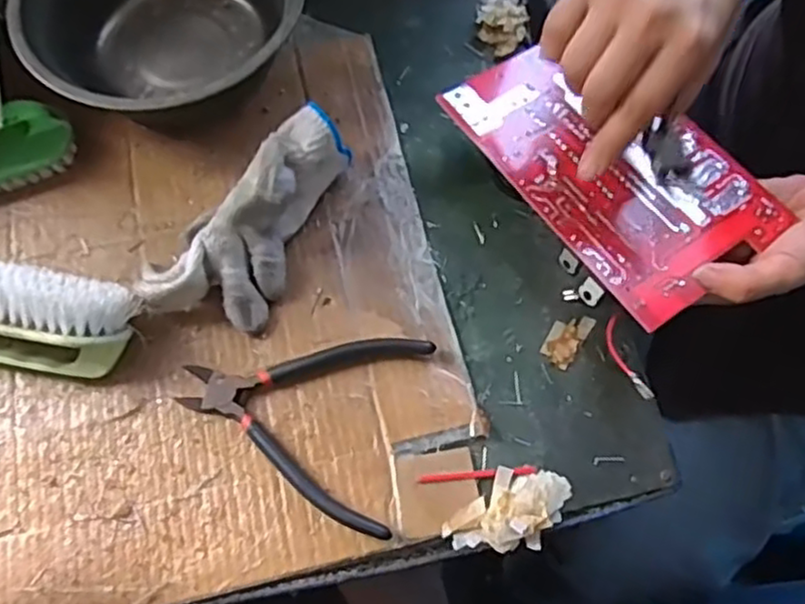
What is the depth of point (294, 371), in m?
0.40
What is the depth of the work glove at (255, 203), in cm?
43.5
